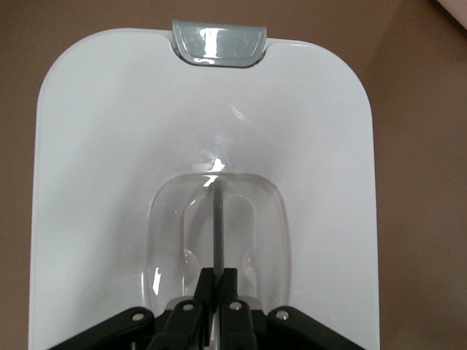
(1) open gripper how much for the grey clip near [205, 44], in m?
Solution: ~0.028 m.
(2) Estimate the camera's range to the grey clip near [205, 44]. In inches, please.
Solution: ~7.6 in.
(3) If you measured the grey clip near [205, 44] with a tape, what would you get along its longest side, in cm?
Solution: ~6.0 cm.
